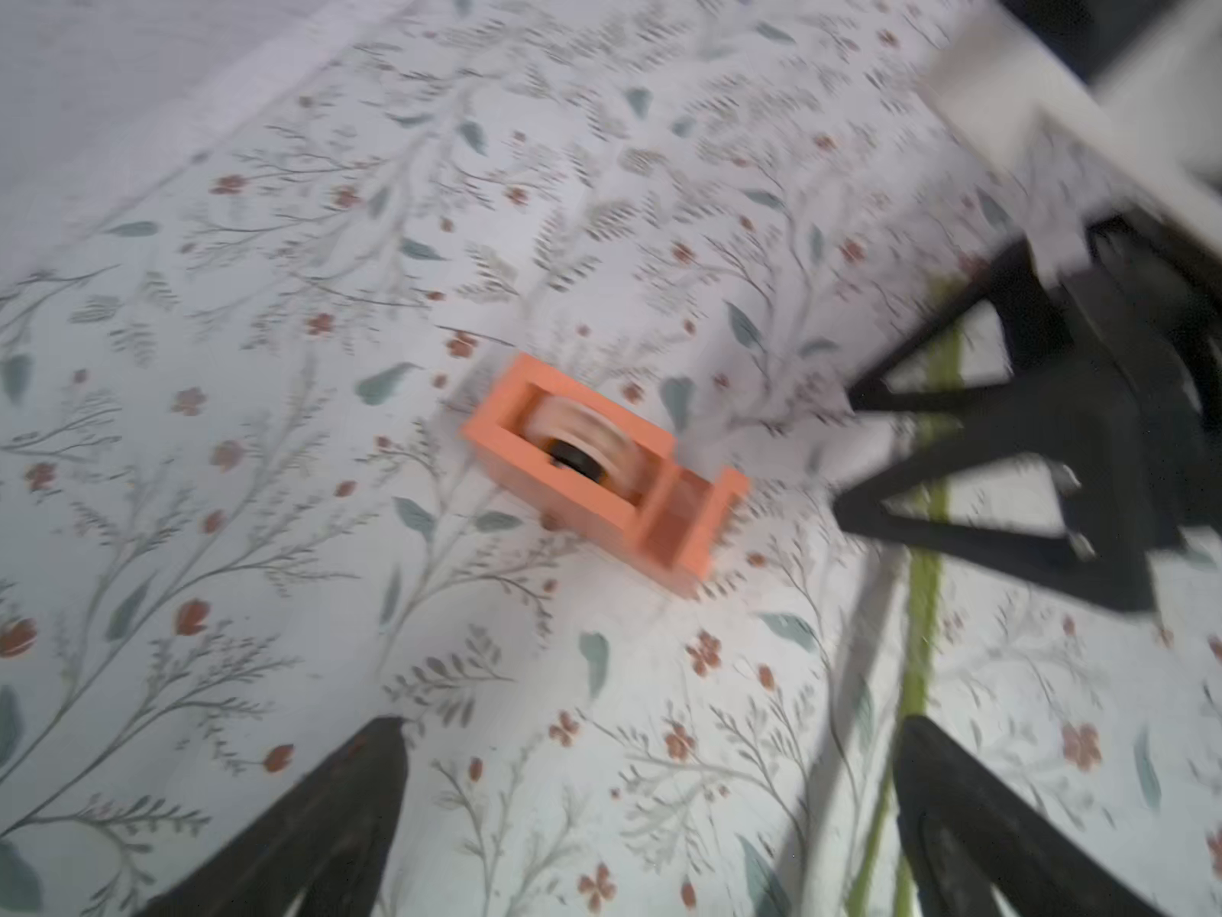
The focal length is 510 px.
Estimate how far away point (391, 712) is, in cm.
21.6
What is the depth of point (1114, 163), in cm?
11.9
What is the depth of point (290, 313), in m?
0.282
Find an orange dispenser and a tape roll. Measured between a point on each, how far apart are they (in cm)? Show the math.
Orange dispenser: at (612, 485), depth ≈ 20.0 cm
Tape roll: at (561, 428), depth ≈ 19.1 cm
Difference in the image plane ≈ 2.7 cm
Depth difference = 20.0 − 19.1 = 0.9 cm
Straight-line distance = √(difference in the image plane² + depth difference²) = √(2.7² + 0.9²) = 2.8 cm
